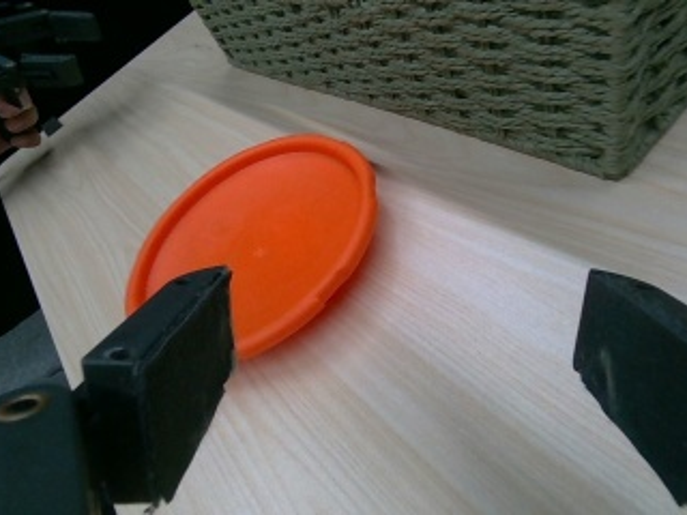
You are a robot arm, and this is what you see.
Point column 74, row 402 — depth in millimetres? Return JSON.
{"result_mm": 63}
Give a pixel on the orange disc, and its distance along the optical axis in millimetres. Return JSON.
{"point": [262, 243], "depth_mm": 261}
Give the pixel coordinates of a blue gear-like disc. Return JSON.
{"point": null}
